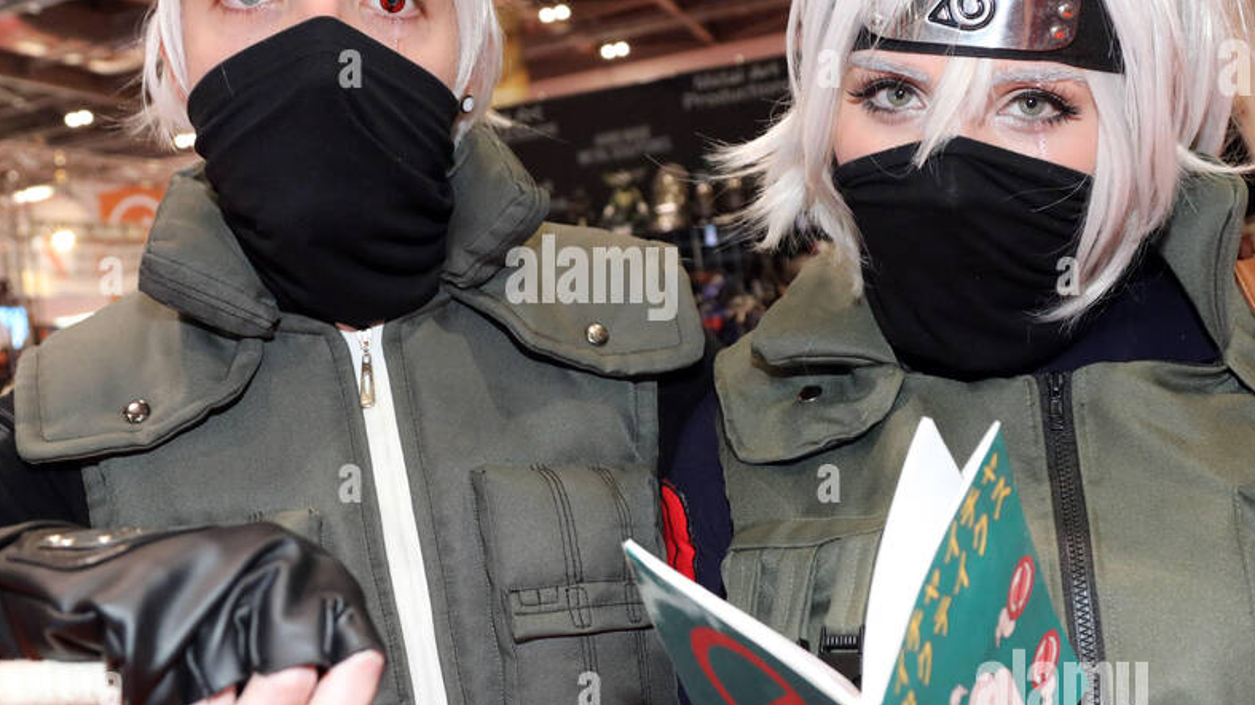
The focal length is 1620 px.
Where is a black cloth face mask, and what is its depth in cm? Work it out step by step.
Location: (334, 169)
Endpoints: (275, 37), (396, 315)
Apparent size = √((396 - 275)² + (315 - 37)²) = 303 px
True size ≈ 15.8 cm
Distance = focal length × true size / apparent size = 1620 × 15.8 / 303 = 84.5 cm
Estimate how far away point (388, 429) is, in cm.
87.5
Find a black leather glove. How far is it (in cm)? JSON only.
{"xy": [129, 605], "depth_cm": 59.8}
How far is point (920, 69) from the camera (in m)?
0.84
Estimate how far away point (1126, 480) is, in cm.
81.2
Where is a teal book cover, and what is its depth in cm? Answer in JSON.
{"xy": [916, 673], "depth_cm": 58.0}
